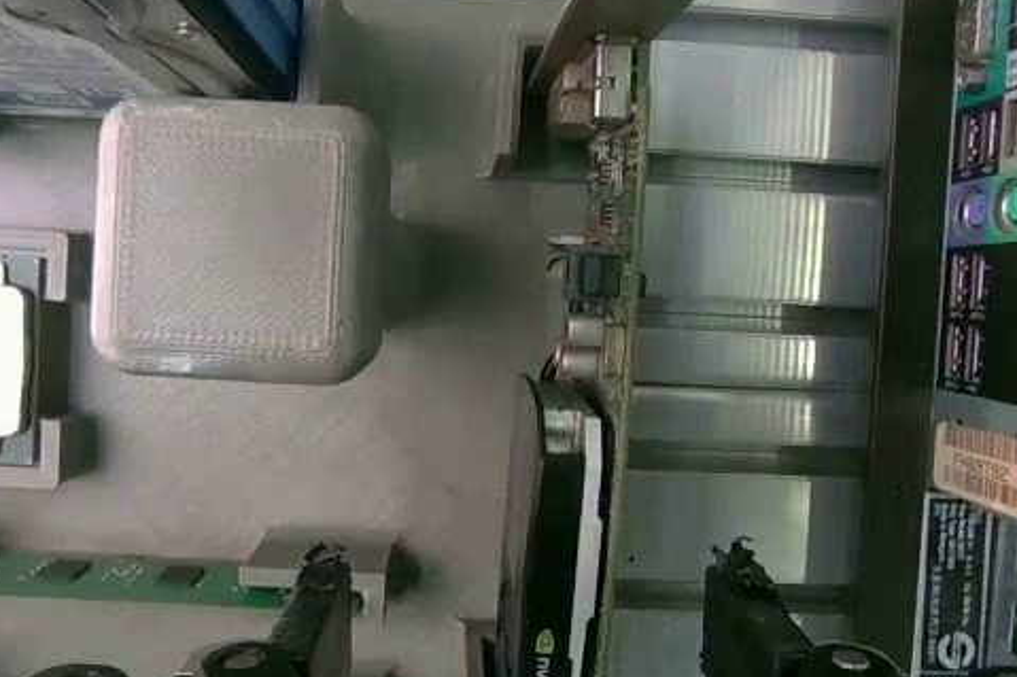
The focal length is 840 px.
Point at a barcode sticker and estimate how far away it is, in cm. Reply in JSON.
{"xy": [981, 465], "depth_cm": 19.6}
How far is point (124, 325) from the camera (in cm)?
8.4
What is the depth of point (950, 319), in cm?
21.2
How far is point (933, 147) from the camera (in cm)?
21.4
